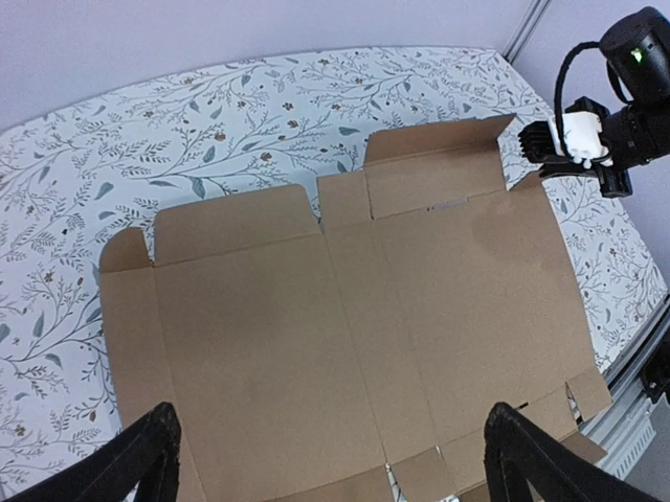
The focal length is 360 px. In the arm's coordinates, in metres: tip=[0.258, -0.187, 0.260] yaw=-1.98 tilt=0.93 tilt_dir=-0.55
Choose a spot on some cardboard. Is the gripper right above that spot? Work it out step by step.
Cardboard: at (317, 356)
Spot straight below the gripper: (284, 420)
Error right in the image ≈ 0.028 m
Error up in the image ≈ 0.060 m
Image right, in the arm's axes = (cos(yaw), sin(yaw)) = (cos(-1.98), sin(-1.98)) = (-0.398, -0.917)
Image up, in the arm's axes = (-sin(yaw), cos(yaw)) = (0.917, -0.398)
Move = error right × image right + error up × image up = 0.028 × (-0.398, -0.917) + 0.060 × (0.917, -0.398) = (0.044, -0.050) m
Goal = tip + move = (0.258, -0.187) + (0.044, -0.050) = (0.302, -0.237) m
Distance to move = √(0.044² + (-0.050)²) = 0.067 m
Lined up (within 0.02 m)? 0.067 ≥ 0.02, so no
